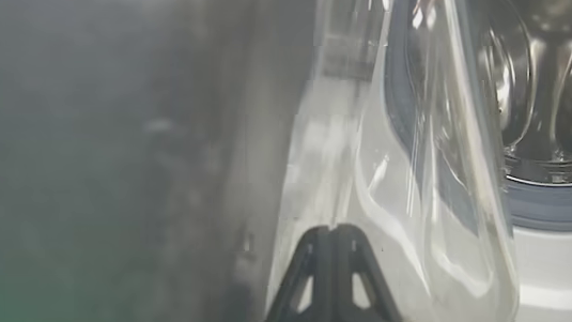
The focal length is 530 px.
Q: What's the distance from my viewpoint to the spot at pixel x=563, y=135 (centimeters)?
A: About 47.1 cm from the camera.
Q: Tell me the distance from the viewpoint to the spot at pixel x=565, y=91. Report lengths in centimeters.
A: It's roughly 45.7 cm from the lens.
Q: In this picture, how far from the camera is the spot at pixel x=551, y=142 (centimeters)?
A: The spot at pixel x=551, y=142 sits about 47.9 cm away.
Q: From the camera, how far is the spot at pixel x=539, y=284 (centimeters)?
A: It's roughly 50.8 cm from the lens.
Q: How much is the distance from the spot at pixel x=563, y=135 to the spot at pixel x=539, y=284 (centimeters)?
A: Approximately 15.2 cm.
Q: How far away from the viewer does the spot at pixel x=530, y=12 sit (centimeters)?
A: 44.4 cm from the camera.
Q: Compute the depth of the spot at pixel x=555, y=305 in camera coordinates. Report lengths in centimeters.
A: That's 49.7 cm.
